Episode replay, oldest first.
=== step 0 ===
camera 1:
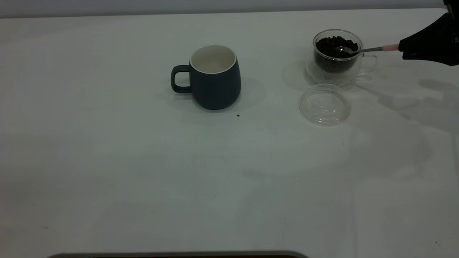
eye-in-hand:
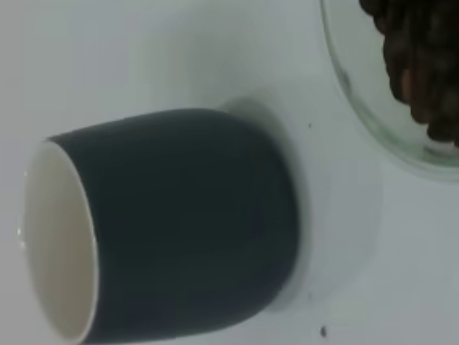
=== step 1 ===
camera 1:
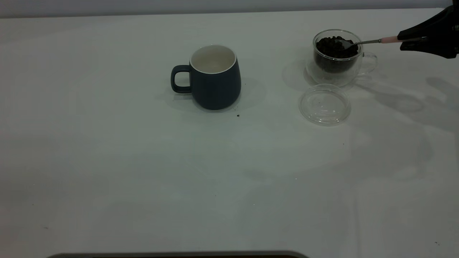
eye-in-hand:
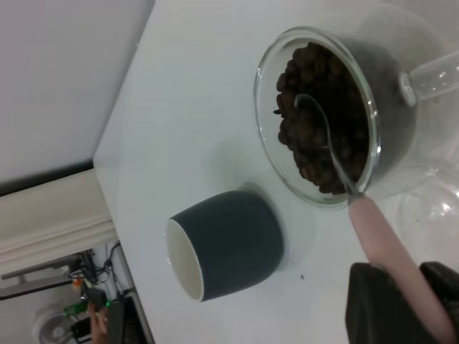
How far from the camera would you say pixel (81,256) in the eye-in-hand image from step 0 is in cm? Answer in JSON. {"answer_cm": 39.7}
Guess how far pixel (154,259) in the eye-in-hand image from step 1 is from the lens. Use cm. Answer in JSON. {"answer_cm": 79.1}
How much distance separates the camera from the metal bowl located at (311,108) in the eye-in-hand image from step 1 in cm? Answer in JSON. {"answer_cm": 22.3}
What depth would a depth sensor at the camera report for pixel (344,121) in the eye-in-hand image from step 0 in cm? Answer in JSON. {"answer_cm": 36.3}
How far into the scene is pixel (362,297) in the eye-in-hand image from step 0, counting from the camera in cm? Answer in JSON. {"answer_cm": 36.6}
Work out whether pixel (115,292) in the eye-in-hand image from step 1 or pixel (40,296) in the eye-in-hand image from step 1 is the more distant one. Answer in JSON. {"answer": "pixel (40,296) in the eye-in-hand image from step 1"}
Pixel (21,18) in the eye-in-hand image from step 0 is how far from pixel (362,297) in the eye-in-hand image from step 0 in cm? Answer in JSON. {"answer_cm": 35.4}
